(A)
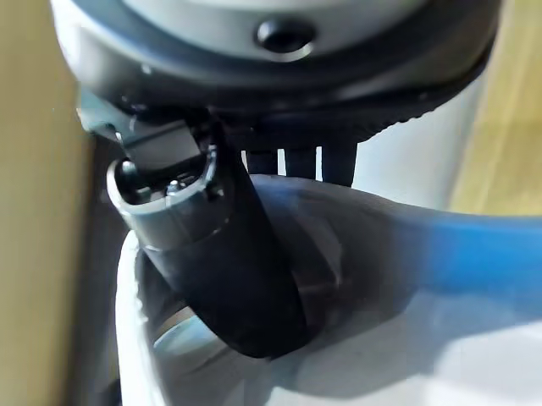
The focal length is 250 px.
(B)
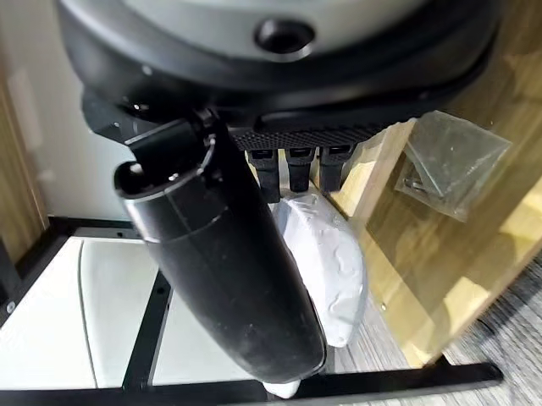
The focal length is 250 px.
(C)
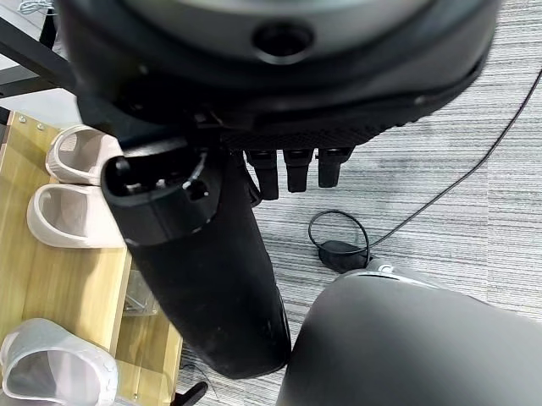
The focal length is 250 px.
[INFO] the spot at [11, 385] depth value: 35.1 cm.
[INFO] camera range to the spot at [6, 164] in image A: 13.6 cm.
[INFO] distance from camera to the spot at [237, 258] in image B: 6.4 cm.
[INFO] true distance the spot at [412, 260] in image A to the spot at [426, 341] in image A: 2.8 cm.
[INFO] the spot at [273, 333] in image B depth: 8.0 cm.
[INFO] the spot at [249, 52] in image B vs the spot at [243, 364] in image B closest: The spot at [249, 52] in image B.
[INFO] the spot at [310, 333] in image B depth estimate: 9.0 cm.
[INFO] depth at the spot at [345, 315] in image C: 9.0 cm.
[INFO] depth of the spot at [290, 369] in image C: 9.3 cm.
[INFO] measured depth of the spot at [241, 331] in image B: 7.5 cm.
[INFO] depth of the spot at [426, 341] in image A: 9.0 cm.
